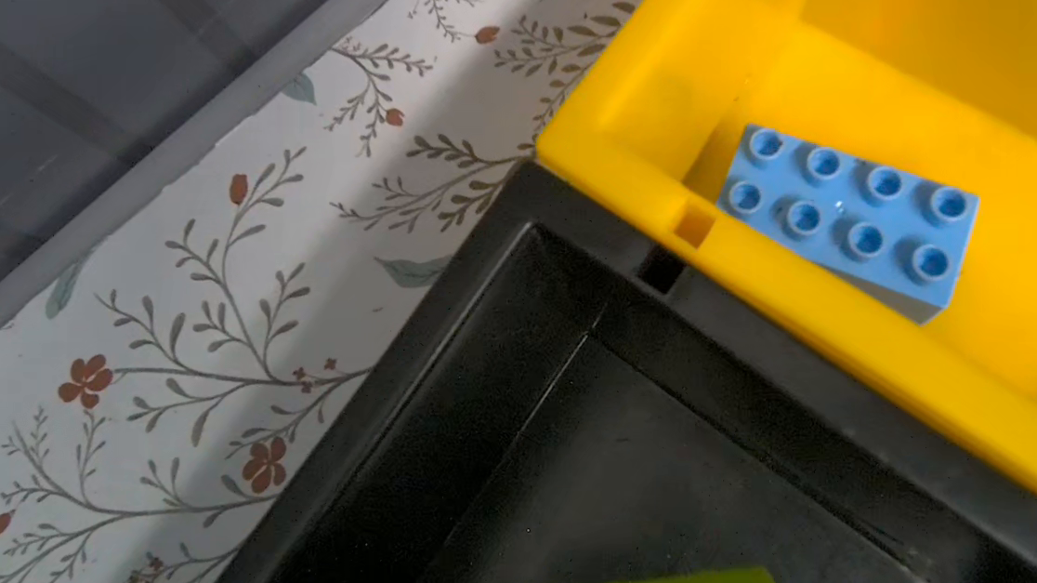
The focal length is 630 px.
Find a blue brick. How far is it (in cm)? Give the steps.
Position in the image: (872, 221)
Edges: (727, 182), (960, 263)
Apparent size = sqrt((960 - 727)^2 + (263 - 182)^2) = 247 px
True size ≈ 6.1 cm
Distance = focal length * true size / apparent size = 630 * 6.1 / 247 = 15.6 cm
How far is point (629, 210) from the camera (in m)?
0.117
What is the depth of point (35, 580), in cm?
19.9
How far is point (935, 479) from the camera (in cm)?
9.8
